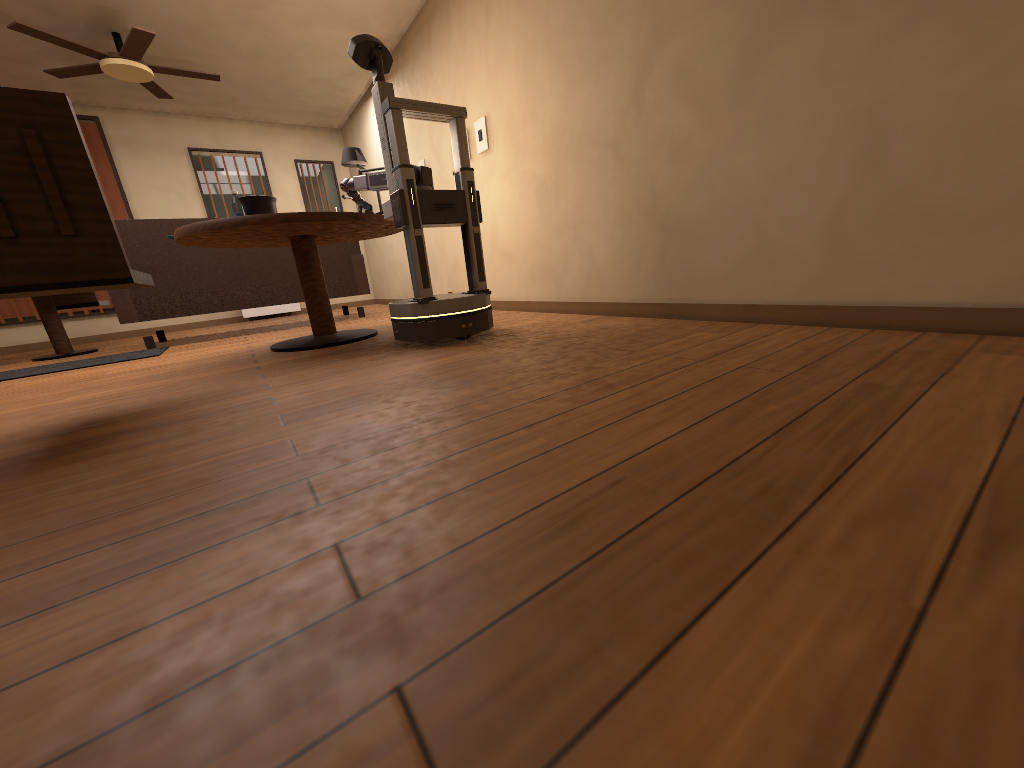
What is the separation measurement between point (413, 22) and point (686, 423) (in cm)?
470.8

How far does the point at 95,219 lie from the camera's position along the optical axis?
129.4 cm

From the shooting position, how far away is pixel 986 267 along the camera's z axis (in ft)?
4.262

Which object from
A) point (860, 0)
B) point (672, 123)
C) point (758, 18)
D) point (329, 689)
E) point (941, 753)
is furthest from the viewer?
point (672, 123)

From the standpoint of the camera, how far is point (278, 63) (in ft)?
13.784

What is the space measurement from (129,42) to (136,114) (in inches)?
89.03

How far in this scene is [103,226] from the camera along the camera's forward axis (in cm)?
130.7

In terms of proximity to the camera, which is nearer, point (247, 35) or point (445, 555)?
point (445, 555)

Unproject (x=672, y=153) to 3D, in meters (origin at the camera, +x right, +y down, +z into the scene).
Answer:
(0.834, -1.197, 2.047)

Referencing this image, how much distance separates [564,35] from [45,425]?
10.500ft

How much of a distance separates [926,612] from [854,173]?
5.737 feet

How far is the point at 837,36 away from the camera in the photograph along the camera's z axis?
1450 mm

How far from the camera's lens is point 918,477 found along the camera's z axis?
621 mm

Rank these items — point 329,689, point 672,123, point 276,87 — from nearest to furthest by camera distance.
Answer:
point 329,689 → point 672,123 → point 276,87

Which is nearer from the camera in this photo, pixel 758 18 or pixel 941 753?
pixel 941 753

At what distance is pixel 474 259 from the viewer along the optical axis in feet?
7.421

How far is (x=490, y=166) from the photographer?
3.313 meters

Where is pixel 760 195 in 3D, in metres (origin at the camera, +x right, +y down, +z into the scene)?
(1.118, -0.848, 1.772)

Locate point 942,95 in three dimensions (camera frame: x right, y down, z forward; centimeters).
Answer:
(140.6, -94.2, 128.6)

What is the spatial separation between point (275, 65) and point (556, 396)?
17.506 ft

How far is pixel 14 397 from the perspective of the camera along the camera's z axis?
6.633 feet

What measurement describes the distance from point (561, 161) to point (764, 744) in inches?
116.70

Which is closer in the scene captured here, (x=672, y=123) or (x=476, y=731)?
(x=476, y=731)
